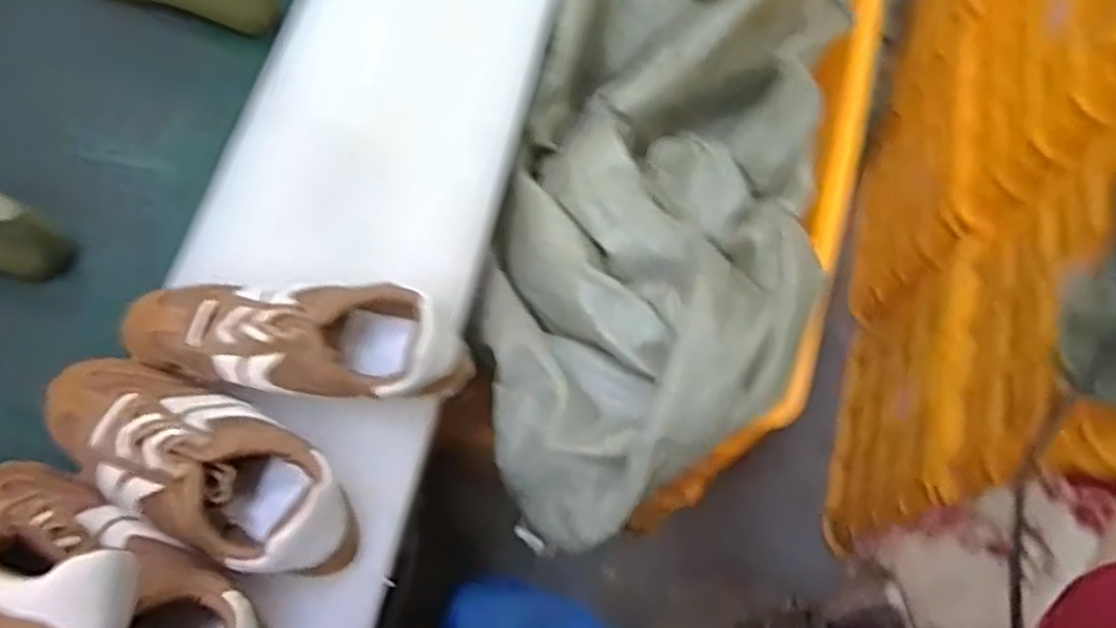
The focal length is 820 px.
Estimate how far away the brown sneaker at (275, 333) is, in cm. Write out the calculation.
Edge pixels: (120, 339), (463, 341)
Real span across the line of sight ≈ 25.8 cm
Apparent span = √((463 − 120)² + (341 − 339)²) = 343 px
Distance from the camera = focal length × real span ÷ apparent span = 820 × 25.8 ÷ 343 = 61.7 cm
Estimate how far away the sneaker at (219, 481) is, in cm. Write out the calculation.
Edge pixels: (51, 380), (354, 556)
Real span across the line of sight ≈ 24.6 cm
Apparent span = √((354 − 51)² + (556 − 380)²) = 350 px
Distance from the camera = focal length × real span ÷ apparent span = 820 × 24.6 ÷ 350 = 57.6 cm
